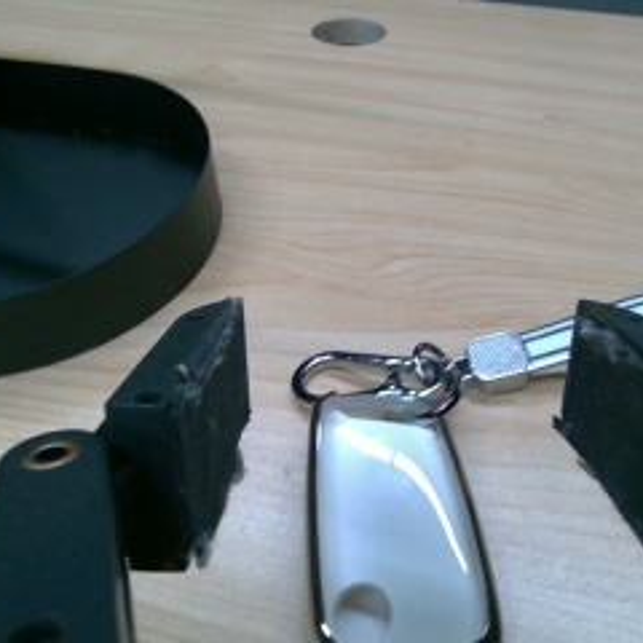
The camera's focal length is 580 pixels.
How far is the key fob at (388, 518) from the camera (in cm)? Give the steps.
Physical size ≈ 3.7 cm
Edge pixels: (312, 522), (473, 515)
Size in pixels = √((473 - 312)² + (522 - 515)²) = 161 px
Distance from the camera = focal length × physical size / size in pixels = 580 × 3.7 / 161 = 13.3 cm
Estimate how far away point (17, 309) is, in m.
0.165
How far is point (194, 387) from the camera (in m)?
0.074
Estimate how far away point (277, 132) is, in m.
0.288
